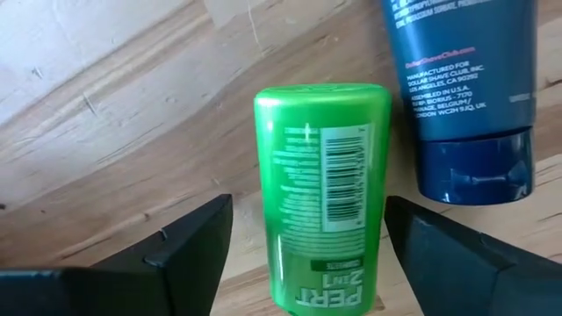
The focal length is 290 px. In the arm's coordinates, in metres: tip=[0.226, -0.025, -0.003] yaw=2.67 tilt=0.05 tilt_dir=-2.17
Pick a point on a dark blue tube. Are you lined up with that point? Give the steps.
Dark blue tube: at (465, 96)
Going straight down, the gripper lands at: (309, 210)
Offset right in the picture ≈ 0.035 m
Offset up in the picture ≈ 0.045 m
Picture right, in the arm's axes = (cos(yaw), sin(yaw)) = (cos(2.67), sin(2.67)) = (-0.891, 0.454)
Picture up, in the arm's axes = (-sin(yaw), cos(yaw)) = (-0.454, -0.891)
Move = offset right · picture right + offset up · picture up = 0.035 · (-0.891, 0.454) + 0.045 · (-0.454, -0.891) = (-0.052, -0.024) m
Goal = tip + move = (0.226, -0.025) + (-0.052, -0.024) = (0.174, -0.049) m
Distance to move = √((-0.052)² + (-0.024)²) = 0.057 m
Lined up (within 0.02 m)? 0.057 ≥ 0.02, so no
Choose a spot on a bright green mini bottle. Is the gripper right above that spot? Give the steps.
Bright green mini bottle: at (320, 184)
Going straight down, the gripper lands at: (309, 210)
Offset right in the picture ≈ 0.000 m
Offset up in the picture ≈ 0.022 m
Picture right, in the arm's axes = (cos(yaw), sin(yaw)) = (cos(2.67), sin(2.67)) = (-0.891, 0.454)
Picture up, in the arm's axes = (-sin(yaw), cos(yaw)) = (-0.454, -0.891)
Move = offset right · picture right + offset up · picture up = 0.000 · (-0.891, 0.454) + 0.022 · (-0.454, -0.891) = (-0.010, -0.020) m
Goal = tip + move = (0.226, -0.025) + (-0.010, -0.020) = (0.216, -0.045) m
Distance to move = √((-0.010)² + (-0.020)²) = 0.022 m
Lined up (within 0.02 m)? 0.022 ≥ 0.02, so no
